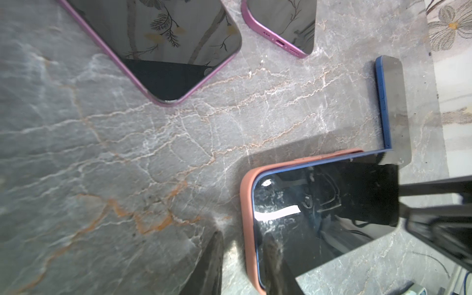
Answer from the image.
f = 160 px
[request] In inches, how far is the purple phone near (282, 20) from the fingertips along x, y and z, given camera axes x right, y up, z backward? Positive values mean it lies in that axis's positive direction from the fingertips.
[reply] (1.3, 5.6, -1.4)
